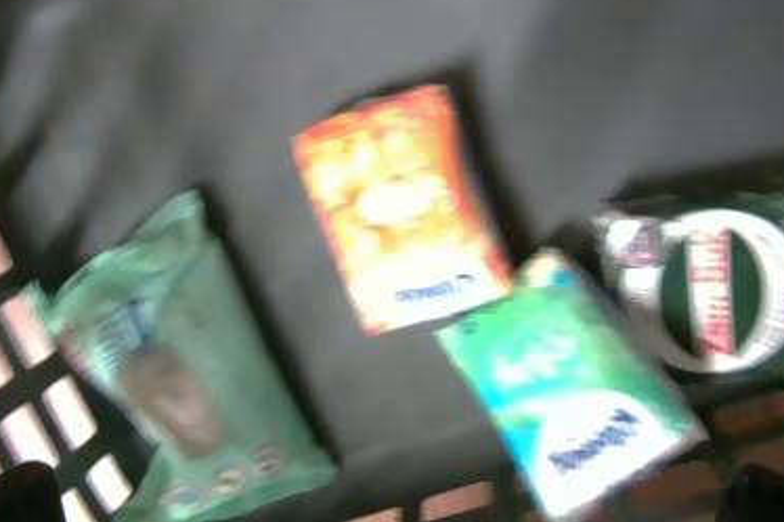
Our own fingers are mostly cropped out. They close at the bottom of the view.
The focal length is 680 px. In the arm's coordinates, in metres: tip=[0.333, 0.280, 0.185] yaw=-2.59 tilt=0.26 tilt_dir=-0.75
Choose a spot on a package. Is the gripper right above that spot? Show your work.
Package: at (395, 198)
Spot straight below the gripper: (409, 281)
Error right in the picture ≈ -0.006 m
Error up in the picture ≈ 0.027 m
Picture right, in the arm's axes = (cos(yaw), sin(yaw)) = (cos(-2.59), sin(-2.59)) = (-0.852, -0.524)
Picture up, in the arm's axes = (-sin(yaw), cos(yaw)) = (0.524, -0.852)
Move = error right × picture right + error up × picture up = -0.006 × (-0.852, -0.524) + 0.027 × (0.524, -0.852) = (0.019, -0.020) m
Goal = tip + move = (0.333, 0.280) + (0.019, -0.020) = (0.352, 0.260) m
Length of the move = √(0.019² + (-0.020)²) = 0.028 m
Lined up (within 0.02 m)? 0.028 ≥ 0.02, so no
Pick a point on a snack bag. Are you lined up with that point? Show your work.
Snack bag: at (592, 416)
Spot straight below the gripper: (409, 281)
Error right in the picture ≈ 0.056 m
Error up in the picture ≈ -0.035 m
Picture right, in the arm's axes = (cos(yaw), sin(yaw)) = (cos(-2.59), sin(-2.59)) = (-0.852, -0.524)
Picture up, in the arm's axes = (-sin(yaw), cos(yaw)) = (0.524, -0.852)
Move = error right × picture right + error up × picture up = 0.056 × (-0.852, -0.524) + (-0.035) × (0.524, -0.852) = (-0.066, 0.000) m
Goal = tip + move = (0.333, 0.280) + (-0.066, 0.000) = (0.267, 0.280) m
Length of the move = √((-0.066)² + 0.000²) = 0.066 m
Lined up (within 0.02 m)? 0.066 ≥ 0.02, so no
